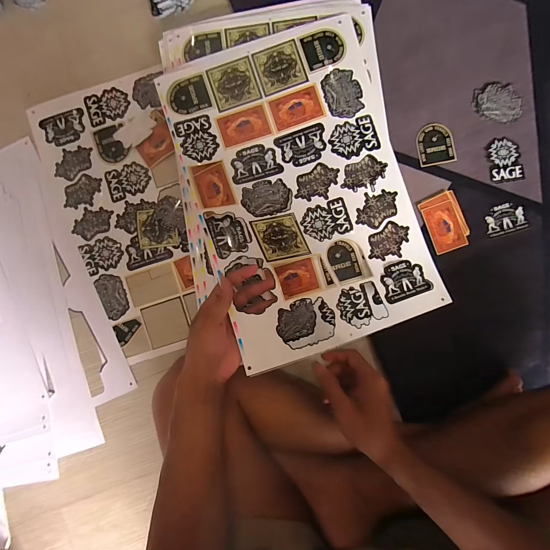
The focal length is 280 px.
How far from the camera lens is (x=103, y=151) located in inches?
19.19

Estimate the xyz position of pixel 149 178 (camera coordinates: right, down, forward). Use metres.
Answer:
(-0.218, -0.167, 0.487)

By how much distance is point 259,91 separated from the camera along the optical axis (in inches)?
17.52

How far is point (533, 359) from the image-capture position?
455mm

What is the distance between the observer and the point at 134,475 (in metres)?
0.484

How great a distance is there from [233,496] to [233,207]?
1.232 ft

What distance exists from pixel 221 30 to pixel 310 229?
35.0 centimetres

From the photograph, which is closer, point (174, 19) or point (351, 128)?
point (351, 128)

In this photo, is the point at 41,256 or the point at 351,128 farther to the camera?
the point at 41,256

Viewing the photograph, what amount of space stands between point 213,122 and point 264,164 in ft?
0.344

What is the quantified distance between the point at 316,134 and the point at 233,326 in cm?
32.0

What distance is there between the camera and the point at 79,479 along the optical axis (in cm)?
47.8

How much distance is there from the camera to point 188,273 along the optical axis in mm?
477

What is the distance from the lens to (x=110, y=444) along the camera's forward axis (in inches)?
18.97

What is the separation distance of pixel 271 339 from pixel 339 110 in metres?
0.365

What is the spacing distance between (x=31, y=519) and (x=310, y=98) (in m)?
0.836

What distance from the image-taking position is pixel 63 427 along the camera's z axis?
1.560 ft

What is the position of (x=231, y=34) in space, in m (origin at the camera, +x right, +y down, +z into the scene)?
(-0.070, -0.385, 0.448)

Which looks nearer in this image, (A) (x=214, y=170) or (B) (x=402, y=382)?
(A) (x=214, y=170)

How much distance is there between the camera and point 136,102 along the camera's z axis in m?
0.487

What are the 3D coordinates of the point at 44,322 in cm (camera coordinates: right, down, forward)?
(-39.7, 8.2, 48.3)
